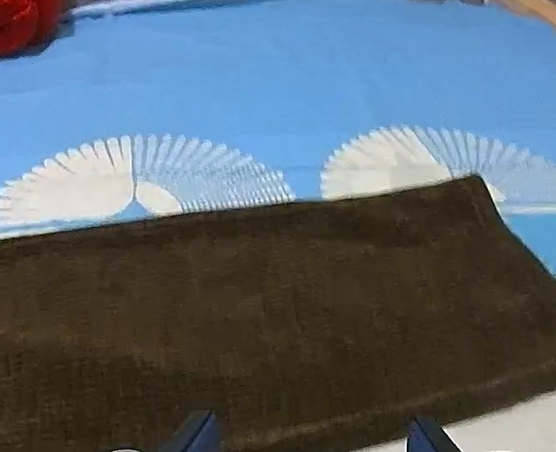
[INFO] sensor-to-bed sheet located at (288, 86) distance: 75 centimeters.
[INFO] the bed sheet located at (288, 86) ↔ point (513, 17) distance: 54 centimeters.
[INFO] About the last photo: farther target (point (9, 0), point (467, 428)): Point (9, 0).
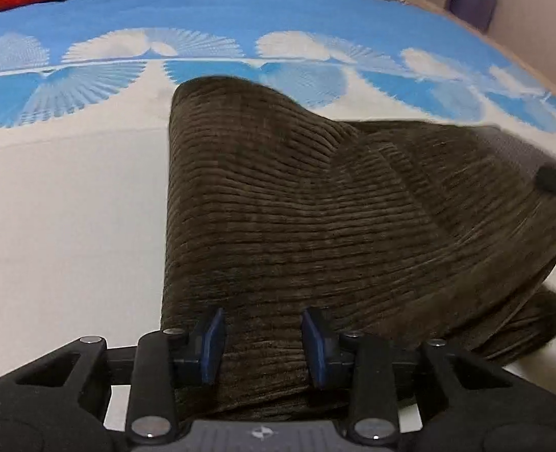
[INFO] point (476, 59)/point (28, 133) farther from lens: Point (476, 59).
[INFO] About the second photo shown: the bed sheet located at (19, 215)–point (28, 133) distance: 12 centimeters.
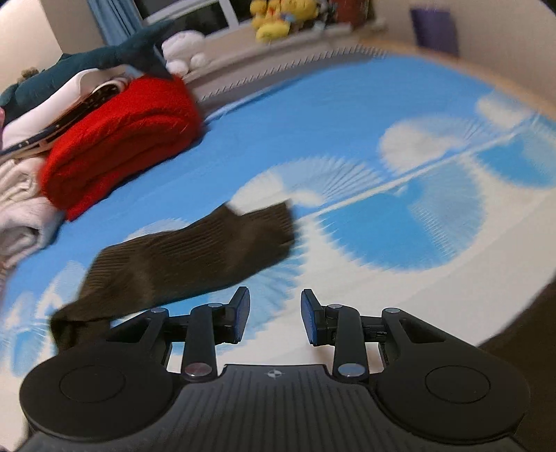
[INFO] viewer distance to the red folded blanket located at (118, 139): 58 centimeters.
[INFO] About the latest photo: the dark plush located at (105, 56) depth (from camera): 56 centimeters.
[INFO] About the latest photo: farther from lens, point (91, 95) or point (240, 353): Point (91, 95).
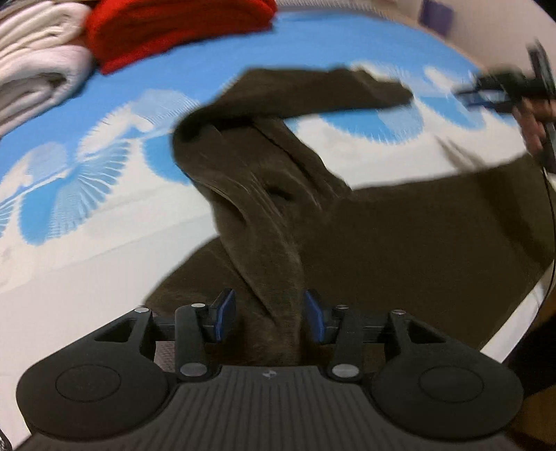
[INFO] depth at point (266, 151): 33 centimeters.
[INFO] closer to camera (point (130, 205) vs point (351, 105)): Point (130, 205).
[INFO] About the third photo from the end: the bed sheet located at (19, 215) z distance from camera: 26 centimeters.
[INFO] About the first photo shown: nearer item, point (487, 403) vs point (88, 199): Point (487, 403).
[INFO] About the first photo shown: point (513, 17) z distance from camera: 104 centimeters.
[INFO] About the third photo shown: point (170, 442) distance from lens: 3 centimeters.
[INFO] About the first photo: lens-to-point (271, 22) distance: 95 centimeters.
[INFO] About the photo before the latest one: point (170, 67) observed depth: 95 centimeters.
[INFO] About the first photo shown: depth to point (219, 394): 37 centimeters.
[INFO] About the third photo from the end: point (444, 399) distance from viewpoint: 7 centimeters.
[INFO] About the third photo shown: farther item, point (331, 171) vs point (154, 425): Point (331, 171).
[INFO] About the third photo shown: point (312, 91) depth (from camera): 70 centimeters.
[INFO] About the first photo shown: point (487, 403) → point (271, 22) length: 74 centimeters.
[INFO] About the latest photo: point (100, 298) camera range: 25 centimeters.
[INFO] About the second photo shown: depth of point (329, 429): 6 centimeters.
